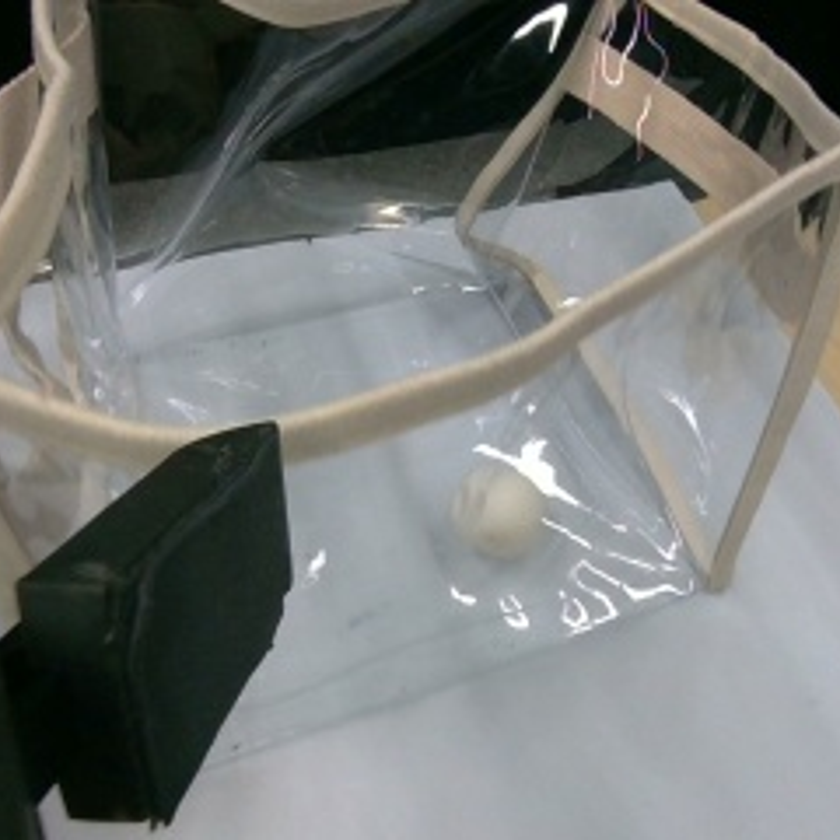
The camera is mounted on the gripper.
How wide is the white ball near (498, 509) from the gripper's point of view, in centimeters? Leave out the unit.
4.2

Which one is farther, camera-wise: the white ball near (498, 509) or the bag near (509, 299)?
bag

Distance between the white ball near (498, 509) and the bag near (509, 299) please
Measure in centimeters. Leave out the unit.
13.2

